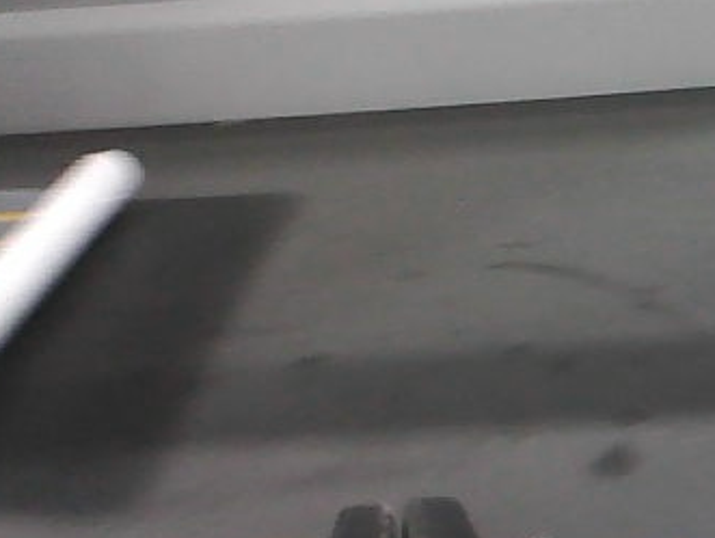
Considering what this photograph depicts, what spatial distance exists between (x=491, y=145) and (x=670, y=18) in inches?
9.70

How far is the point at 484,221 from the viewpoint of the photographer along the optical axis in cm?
71.1

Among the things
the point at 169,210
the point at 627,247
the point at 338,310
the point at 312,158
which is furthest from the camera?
the point at 312,158

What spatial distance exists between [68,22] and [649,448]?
0.74 m

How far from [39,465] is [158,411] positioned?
0.06m

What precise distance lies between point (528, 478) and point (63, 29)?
2.387ft

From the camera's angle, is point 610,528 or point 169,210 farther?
point 169,210

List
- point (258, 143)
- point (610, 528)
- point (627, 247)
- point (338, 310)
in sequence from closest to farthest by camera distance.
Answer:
point (610, 528), point (338, 310), point (627, 247), point (258, 143)

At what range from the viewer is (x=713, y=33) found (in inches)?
39.10

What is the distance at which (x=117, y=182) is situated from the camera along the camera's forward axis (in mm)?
765

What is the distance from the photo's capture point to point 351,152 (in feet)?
2.92

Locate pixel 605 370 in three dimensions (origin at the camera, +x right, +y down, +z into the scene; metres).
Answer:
(0.118, 0.048, 0.502)

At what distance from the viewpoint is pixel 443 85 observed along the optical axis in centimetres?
101.3

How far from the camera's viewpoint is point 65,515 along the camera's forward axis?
43.0 cm

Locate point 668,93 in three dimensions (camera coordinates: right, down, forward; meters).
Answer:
(0.288, -0.162, 0.988)

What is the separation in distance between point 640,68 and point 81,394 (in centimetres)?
67.4

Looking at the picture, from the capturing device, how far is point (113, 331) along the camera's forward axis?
1.948 feet

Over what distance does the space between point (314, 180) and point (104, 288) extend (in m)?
0.22

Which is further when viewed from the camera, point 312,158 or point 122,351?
point 312,158

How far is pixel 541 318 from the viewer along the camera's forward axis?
22.19 inches

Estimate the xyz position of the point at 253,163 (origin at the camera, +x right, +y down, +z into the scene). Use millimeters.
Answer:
(-85, -87, 884)

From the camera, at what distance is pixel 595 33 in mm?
994

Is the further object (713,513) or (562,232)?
(562,232)
